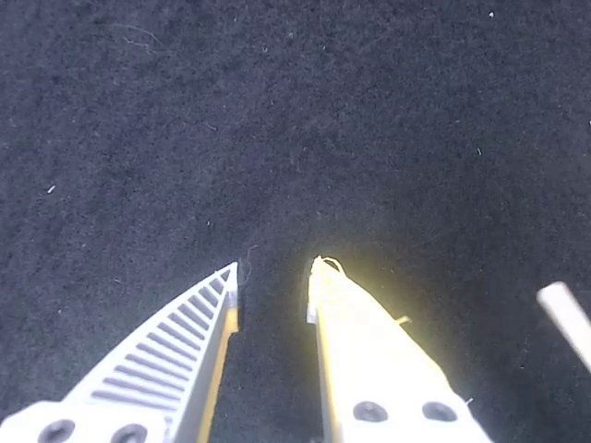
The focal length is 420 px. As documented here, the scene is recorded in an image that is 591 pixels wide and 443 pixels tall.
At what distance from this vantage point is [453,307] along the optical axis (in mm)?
165

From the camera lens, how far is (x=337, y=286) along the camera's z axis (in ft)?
0.39

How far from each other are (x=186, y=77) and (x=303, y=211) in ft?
0.22

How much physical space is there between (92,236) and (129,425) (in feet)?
0.31

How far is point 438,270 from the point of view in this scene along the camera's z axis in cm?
16.6

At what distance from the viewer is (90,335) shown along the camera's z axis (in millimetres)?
148

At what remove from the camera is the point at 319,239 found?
0.16 meters

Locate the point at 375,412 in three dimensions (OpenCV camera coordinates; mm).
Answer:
(16, 36, 77)

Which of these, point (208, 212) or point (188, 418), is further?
point (208, 212)

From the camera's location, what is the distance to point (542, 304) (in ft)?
0.56

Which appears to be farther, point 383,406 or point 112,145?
point 112,145

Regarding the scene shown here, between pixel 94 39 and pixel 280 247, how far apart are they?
10.3cm

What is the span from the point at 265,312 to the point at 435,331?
6.7 cm

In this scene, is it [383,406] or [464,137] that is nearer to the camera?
[383,406]

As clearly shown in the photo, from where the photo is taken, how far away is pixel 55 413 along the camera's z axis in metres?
0.07

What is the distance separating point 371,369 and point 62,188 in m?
0.12

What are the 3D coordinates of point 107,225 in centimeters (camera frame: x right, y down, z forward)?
(-6.4, 0.4, 15.1)

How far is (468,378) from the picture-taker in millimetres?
164

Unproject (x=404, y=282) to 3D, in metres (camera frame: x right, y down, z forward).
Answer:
(0.047, 0.026, 0.163)

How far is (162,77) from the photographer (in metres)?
0.16

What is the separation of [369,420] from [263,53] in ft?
0.44
